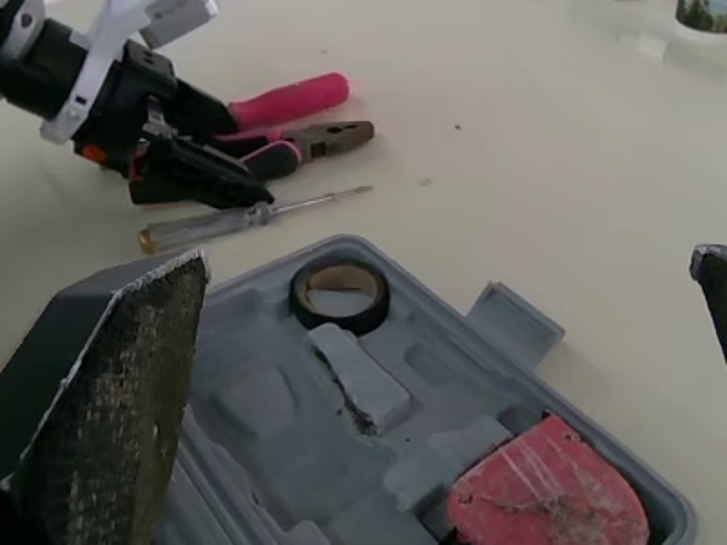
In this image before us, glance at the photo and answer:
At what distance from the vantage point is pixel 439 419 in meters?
0.28

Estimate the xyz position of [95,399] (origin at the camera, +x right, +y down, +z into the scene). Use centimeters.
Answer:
(-2.5, 1.2, 6.8)

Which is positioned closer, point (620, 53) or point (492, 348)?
point (492, 348)

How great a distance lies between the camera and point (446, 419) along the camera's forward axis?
0.919 ft

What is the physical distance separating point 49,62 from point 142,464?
0.31 m

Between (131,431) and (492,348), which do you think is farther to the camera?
(492,348)

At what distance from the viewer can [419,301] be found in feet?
1.05

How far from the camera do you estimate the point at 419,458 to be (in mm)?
259

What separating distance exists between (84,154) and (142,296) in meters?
0.33

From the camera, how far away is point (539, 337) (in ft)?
0.95

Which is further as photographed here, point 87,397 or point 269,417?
point 269,417

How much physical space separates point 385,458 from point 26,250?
0.730 ft

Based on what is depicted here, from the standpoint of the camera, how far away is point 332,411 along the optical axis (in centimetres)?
28.4

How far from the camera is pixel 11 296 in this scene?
1.124 ft

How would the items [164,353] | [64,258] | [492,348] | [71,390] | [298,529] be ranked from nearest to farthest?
[71,390]
[164,353]
[298,529]
[492,348]
[64,258]

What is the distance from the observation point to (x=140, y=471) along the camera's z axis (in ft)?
0.26

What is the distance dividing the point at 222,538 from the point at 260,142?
10.00 inches

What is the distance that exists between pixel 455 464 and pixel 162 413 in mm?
183

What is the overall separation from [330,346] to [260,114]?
217 millimetres

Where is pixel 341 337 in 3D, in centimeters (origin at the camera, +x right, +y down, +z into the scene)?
(-0.9, 2.8, 30.3)

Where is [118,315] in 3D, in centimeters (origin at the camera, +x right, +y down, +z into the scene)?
(-2.5, 0.4, 7.3)

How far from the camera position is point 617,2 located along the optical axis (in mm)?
721

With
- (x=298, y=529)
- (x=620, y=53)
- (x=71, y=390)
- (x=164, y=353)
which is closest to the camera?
(x=71, y=390)
